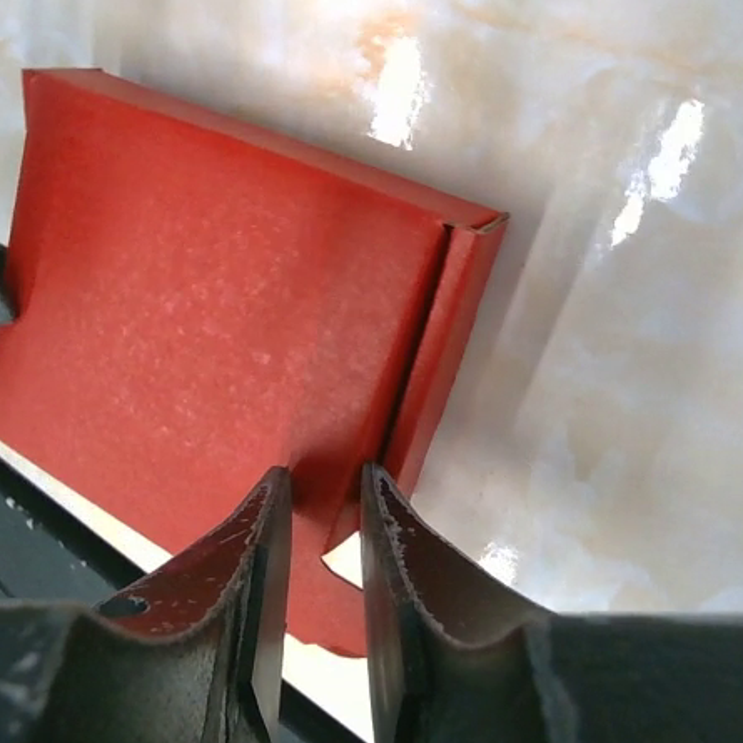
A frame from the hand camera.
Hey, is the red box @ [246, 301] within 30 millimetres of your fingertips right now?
no

